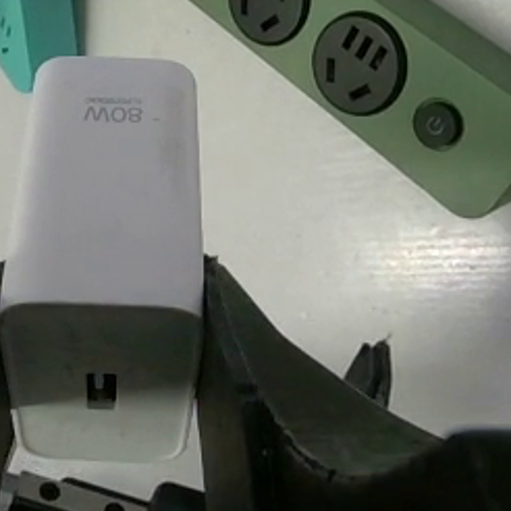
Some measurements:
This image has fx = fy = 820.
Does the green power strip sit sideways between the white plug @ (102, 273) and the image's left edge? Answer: no
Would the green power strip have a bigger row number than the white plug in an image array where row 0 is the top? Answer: no
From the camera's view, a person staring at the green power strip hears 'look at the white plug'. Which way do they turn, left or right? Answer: left
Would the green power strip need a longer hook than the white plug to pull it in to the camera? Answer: yes
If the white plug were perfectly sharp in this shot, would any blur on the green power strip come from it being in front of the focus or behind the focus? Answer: behind the focus
